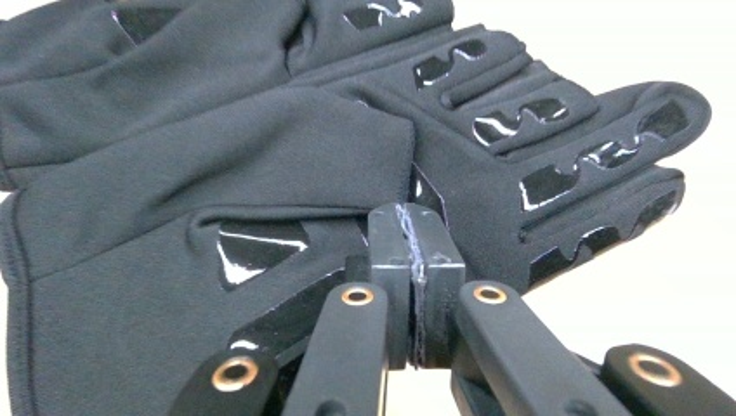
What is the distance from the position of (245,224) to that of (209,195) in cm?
2.3

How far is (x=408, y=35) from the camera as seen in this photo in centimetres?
18.2

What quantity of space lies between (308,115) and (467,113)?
6.5cm

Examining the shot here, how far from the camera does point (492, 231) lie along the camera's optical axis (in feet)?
0.391

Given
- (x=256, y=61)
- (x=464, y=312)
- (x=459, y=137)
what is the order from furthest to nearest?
(x=256, y=61) > (x=459, y=137) > (x=464, y=312)

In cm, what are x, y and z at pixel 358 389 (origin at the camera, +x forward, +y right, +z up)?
(4.9, -0.1, -2.4)

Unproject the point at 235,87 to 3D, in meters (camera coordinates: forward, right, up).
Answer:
(0.169, -0.060, 0.054)

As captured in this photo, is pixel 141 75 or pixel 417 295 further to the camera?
pixel 141 75

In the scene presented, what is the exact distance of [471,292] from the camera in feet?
0.229

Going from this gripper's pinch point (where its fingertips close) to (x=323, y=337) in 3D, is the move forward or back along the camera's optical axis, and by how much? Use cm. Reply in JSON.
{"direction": "back", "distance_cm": 5.3}

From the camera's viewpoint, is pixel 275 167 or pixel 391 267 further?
pixel 275 167

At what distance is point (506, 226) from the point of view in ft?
0.387

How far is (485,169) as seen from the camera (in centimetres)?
13.3

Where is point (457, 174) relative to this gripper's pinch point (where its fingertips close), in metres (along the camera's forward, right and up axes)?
(0.023, 0.023, 0.019)

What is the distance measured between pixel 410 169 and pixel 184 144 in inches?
3.50

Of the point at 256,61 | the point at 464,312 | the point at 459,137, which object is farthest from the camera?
the point at 256,61

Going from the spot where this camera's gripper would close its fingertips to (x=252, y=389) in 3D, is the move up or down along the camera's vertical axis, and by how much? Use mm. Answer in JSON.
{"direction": "down", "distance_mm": 19}

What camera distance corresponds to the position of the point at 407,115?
15.4cm

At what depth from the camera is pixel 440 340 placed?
0.075 metres

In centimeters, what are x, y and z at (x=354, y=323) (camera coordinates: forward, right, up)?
(6.1, -0.2, -1.9)

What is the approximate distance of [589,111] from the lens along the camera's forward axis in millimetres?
140

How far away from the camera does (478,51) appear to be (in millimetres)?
165

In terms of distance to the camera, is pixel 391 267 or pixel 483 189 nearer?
pixel 391 267

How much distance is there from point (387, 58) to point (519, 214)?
94 mm

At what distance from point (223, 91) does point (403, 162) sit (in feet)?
0.295

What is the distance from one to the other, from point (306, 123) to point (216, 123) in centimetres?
3.7

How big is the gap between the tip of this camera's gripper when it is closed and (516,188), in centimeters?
4.4
